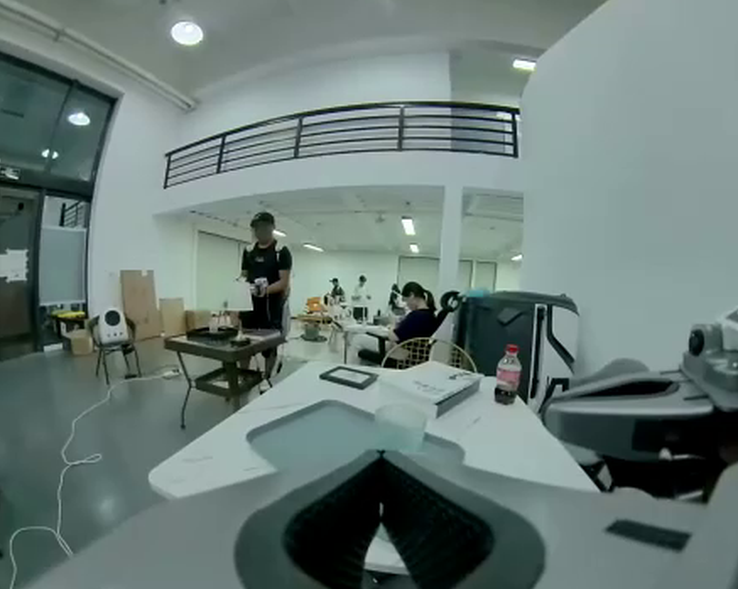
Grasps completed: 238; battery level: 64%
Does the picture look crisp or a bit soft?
It looks a bit soft, with little fine detail in the background.
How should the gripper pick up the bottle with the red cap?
Grip it gently around its middle and keep it upright, without squeezing hard enough to crush the plastic.
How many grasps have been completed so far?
238 grasps
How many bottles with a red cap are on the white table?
Just one.
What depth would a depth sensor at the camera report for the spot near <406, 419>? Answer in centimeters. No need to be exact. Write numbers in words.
Thirty-four centimetres.
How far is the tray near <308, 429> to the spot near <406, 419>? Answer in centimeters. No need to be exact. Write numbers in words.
Twenty-three centimetres.
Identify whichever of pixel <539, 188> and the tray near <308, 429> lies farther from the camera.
Pixel <539, 188>.
